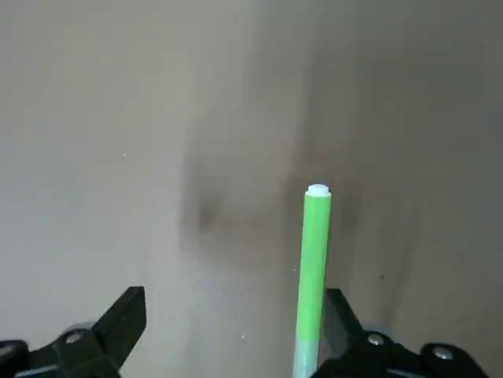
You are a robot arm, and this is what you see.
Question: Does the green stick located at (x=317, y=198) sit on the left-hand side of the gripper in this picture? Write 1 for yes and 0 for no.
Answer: 0

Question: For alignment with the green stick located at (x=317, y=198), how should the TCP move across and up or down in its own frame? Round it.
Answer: right: 0.04 m / up: 0.04 m

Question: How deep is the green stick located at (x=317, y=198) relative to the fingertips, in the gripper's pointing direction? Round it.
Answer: about 0.03 m

